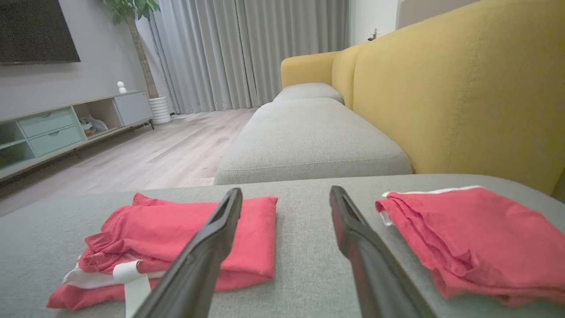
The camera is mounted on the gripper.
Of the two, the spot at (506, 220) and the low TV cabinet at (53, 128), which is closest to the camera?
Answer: the spot at (506, 220)
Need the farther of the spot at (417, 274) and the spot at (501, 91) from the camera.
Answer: the spot at (501, 91)
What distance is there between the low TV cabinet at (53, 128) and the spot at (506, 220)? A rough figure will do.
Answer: approximately 255 cm
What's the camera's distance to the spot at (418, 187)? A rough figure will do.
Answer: approximately 36 cm
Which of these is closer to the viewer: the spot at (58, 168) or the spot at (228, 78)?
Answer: the spot at (58, 168)
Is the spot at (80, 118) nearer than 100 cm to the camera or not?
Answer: no
